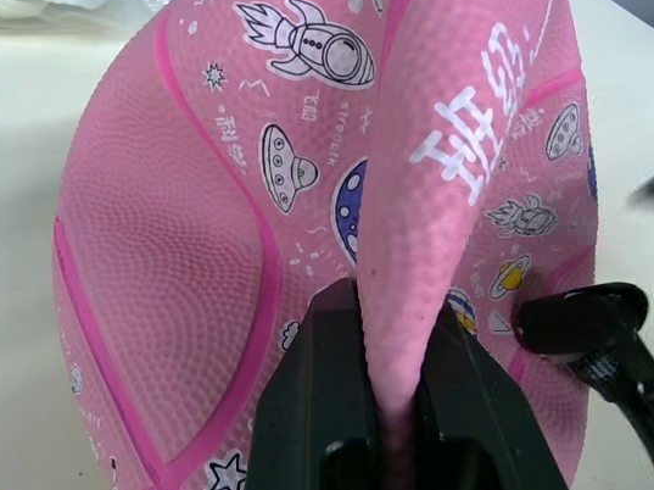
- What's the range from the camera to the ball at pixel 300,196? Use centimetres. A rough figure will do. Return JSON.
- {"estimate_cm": 11}
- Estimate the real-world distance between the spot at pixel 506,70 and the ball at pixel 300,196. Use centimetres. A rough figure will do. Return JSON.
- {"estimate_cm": 6}
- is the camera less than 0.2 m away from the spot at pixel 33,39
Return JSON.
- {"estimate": false}
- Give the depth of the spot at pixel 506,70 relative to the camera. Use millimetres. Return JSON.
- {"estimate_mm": 65}
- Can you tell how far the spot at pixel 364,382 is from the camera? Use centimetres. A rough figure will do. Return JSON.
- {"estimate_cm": 6}
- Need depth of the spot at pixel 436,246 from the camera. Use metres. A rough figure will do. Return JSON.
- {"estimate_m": 0.06}
